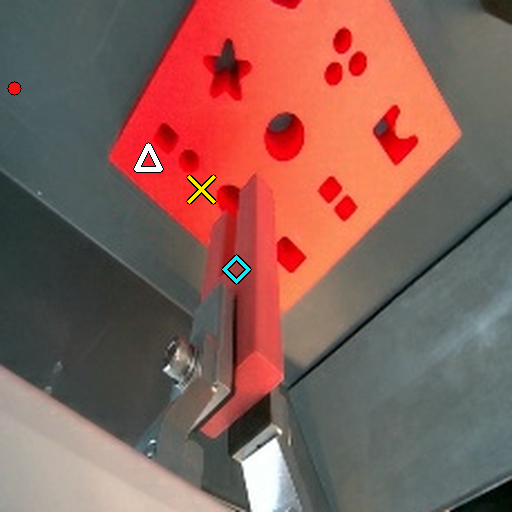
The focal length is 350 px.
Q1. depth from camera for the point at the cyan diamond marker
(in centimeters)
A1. approx. 15.8 centimeters

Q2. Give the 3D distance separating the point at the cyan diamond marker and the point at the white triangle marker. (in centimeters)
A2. approx. 18.8 centimeters

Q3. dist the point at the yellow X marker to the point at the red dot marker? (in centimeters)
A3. approx. 19.1 centimeters

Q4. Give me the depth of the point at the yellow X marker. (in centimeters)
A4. approx. 32.8 centimeters

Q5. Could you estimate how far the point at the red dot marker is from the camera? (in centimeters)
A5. approx. 32.3 centimeters

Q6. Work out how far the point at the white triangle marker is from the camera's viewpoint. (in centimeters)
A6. approx. 31.0 centimeters

